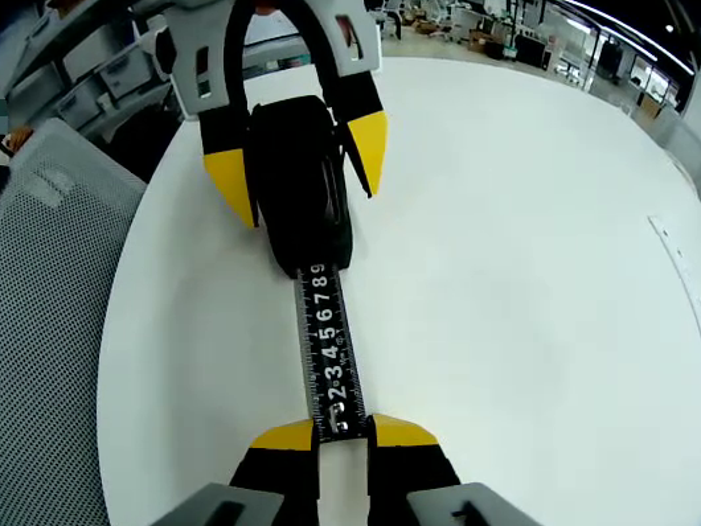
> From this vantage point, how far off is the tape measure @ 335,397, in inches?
4.8 inches.
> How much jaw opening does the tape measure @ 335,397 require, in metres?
0.025 metres.
